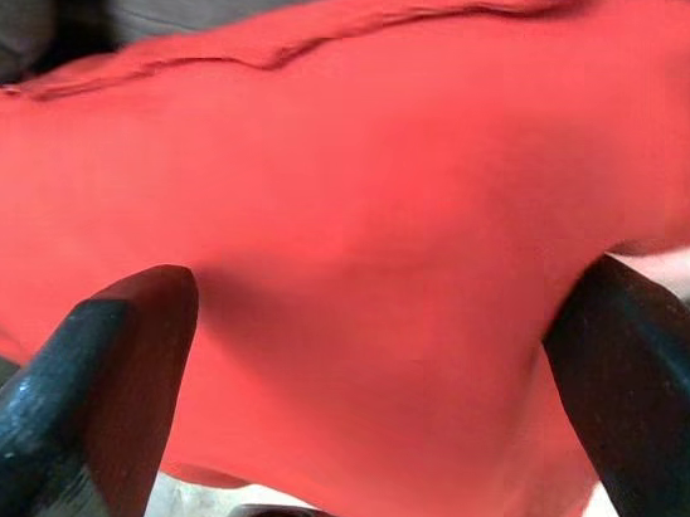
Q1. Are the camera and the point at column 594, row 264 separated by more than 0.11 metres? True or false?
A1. false

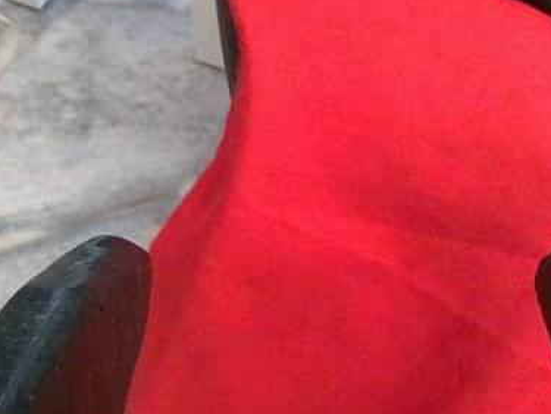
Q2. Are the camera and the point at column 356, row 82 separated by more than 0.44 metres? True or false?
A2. false

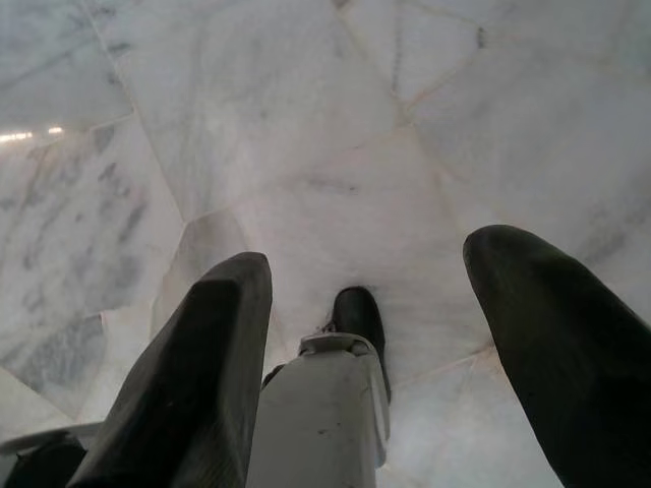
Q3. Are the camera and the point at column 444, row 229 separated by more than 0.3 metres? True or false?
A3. true

